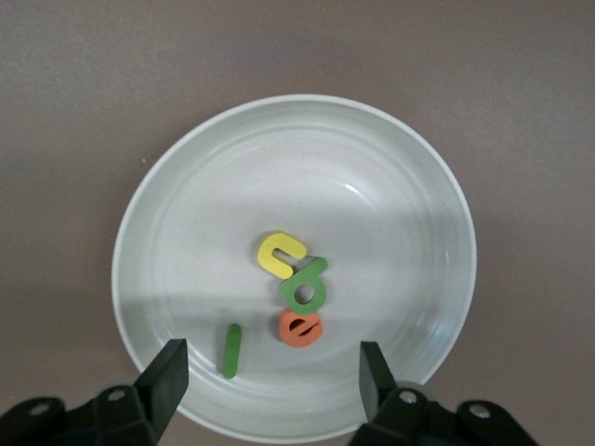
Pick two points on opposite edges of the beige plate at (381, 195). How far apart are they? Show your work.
Actual size ≈ 19.4 cm
Opposite edges: (139, 368), (446, 166)
Apparent size = √((446 - 139)² + (368 - 166)²) = 367 px
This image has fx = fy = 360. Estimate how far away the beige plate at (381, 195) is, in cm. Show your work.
Distance = focal length · actual size / apparent size = 360 · 19.4 / 367 = 19.0 cm
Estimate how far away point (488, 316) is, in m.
0.246
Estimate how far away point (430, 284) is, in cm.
22.1
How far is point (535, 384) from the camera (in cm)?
26.3
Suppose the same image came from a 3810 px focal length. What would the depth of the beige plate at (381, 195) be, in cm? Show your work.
Distance = focal length · actual size / apparent size = 3810 · 19.4 / 367 = 201.4 cm
